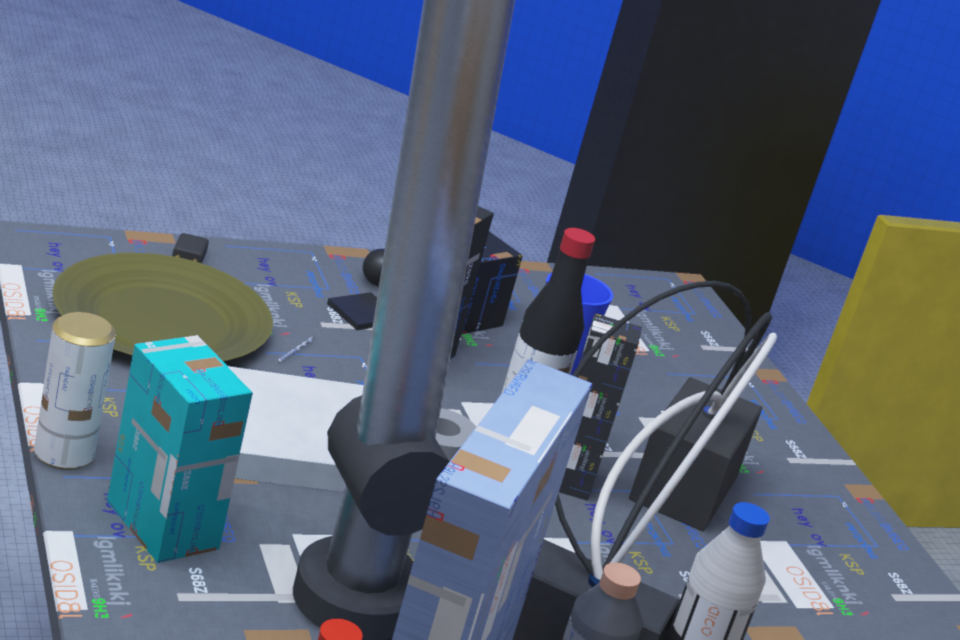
If I'm looking through this camera, how far away is pixel (188, 146)? Use feet. Roughly is fine. Tell me briefly. I'd estimate 13 feet.
Find the depth of the bottle at (724, 581). Use feet. Roughly is fine. Tell me briefly. 5 feet, roughly.
From the camera, how far is the box at (600, 402)? Use feet. Roughly is fine. Tell me briefly. That's 6 feet.
distance from camera to the tile at (355, 309)? Use feet. Roughly is fine. Tell me briefly. Depth: 6 feet.
camera distance: pixel (179, 399) less than pixel (618, 399)? (yes/no) yes
hey which is further back, the can at (74, 390) or pixel (212, 313)
Tell me briefly. Pixel (212, 313), I'd say.
